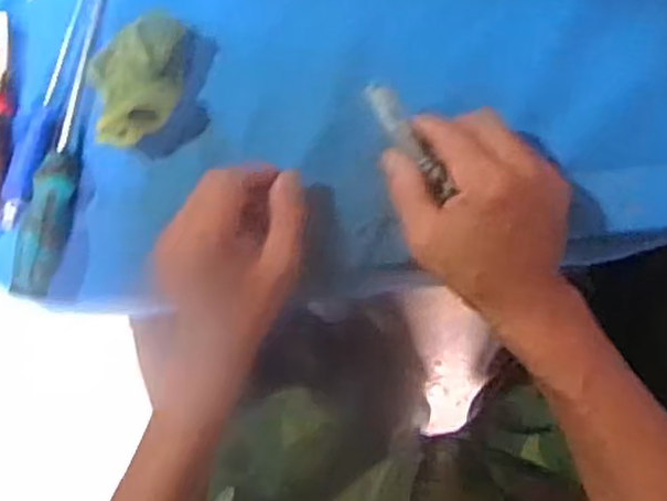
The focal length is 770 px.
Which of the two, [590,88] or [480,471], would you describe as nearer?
[590,88]

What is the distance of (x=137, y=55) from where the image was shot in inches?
20.51

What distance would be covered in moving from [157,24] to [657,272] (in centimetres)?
45.0

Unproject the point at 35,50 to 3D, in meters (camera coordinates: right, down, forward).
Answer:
(-0.217, -0.146, 0.571)

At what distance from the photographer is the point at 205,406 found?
487 millimetres

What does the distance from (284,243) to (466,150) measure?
13.1 centimetres

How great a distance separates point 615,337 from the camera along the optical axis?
67.0 centimetres

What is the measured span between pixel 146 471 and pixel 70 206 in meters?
0.20

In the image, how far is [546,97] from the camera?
1.621ft

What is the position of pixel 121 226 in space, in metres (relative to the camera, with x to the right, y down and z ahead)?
(-0.150, -0.017, 0.551)

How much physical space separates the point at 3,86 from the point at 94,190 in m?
0.10

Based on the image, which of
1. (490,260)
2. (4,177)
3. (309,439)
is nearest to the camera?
(490,260)

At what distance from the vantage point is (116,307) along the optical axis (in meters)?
0.56

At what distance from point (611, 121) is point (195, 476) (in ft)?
1.14

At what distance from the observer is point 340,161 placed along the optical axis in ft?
1.70

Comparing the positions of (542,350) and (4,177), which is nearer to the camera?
(542,350)

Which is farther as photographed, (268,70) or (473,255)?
(268,70)

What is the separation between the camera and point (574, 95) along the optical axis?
496mm

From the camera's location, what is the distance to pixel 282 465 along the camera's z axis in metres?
0.65

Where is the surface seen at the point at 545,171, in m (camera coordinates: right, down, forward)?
(0.126, -0.047, 0.456)

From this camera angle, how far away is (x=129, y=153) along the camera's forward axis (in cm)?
54.5

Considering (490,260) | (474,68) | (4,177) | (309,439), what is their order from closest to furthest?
(490,260) < (474,68) < (4,177) < (309,439)

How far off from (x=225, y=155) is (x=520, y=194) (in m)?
0.21
